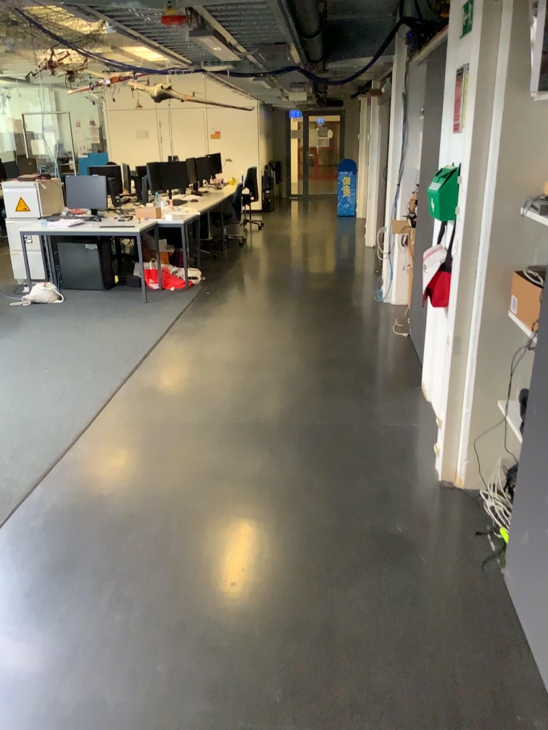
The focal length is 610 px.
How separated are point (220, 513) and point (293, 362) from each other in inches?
74.2

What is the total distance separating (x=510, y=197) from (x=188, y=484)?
1.87 meters

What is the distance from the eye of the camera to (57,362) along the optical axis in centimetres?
443

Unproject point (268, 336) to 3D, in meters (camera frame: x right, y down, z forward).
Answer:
(-0.04, -0.17, 4.93)

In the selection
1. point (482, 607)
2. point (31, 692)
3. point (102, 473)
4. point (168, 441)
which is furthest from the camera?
point (168, 441)

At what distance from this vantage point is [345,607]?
2.10 metres

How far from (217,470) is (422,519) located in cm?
101

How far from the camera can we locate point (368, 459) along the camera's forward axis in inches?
121

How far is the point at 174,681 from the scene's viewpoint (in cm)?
182

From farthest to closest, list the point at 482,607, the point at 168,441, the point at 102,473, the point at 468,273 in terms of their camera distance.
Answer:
1. the point at 168,441
2. the point at 102,473
3. the point at 468,273
4. the point at 482,607

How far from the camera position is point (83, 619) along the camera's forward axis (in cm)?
206

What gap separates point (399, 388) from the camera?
3920 mm

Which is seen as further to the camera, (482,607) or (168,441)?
(168,441)

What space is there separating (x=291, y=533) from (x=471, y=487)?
0.88m

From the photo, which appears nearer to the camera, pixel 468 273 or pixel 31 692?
pixel 31 692

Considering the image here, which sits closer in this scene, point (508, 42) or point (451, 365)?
point (508, 42)

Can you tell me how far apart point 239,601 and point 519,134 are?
6.44ft

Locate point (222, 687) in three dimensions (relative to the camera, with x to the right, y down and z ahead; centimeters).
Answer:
(-15, 98, 180)

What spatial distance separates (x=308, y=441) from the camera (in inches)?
128

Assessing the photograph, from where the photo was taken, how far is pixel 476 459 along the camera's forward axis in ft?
8.97

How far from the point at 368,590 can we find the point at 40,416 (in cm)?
228

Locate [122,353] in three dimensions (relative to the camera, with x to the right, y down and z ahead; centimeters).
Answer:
(-113, -3, 458)

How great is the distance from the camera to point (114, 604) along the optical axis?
83.7 inches
